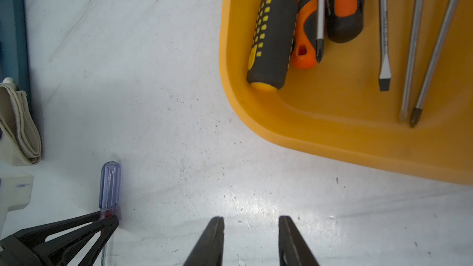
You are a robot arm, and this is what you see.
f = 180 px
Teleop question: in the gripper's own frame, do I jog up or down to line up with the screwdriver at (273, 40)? up
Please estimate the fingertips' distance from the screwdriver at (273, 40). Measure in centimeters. around 10.3 centimeters
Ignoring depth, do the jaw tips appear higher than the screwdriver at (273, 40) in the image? no
